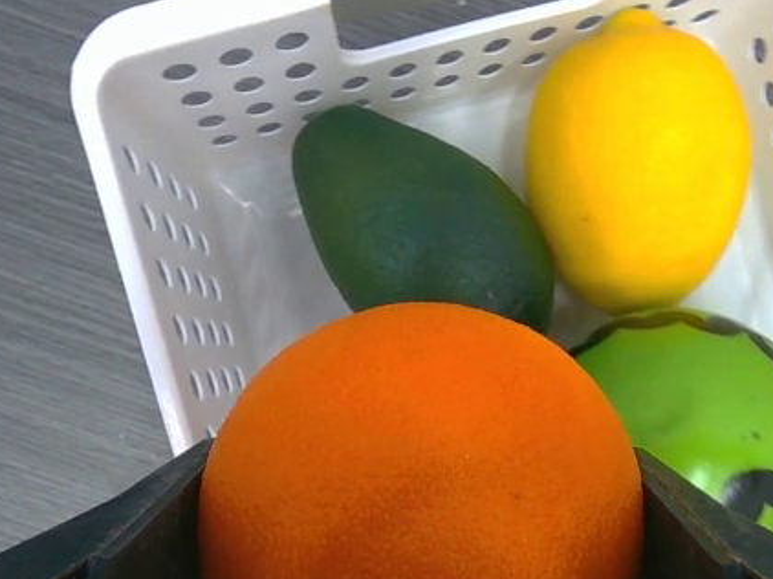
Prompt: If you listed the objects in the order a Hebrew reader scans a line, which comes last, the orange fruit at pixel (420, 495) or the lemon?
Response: the orange fruit

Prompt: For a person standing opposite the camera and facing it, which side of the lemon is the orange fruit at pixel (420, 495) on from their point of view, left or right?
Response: right

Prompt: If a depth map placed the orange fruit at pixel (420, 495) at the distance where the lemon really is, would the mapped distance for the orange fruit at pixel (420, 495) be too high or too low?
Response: too high

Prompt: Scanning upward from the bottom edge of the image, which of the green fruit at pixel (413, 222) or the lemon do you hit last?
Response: the lemon

